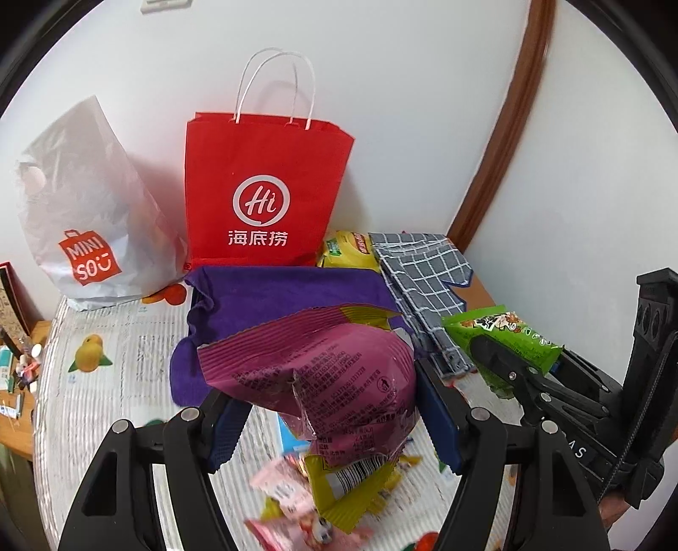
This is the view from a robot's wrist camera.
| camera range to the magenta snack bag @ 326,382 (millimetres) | 81 |
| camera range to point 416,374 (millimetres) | 100 |
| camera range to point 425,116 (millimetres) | 443 |
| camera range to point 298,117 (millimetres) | 377 |
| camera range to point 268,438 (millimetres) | 270 |
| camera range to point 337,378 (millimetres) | 82 |
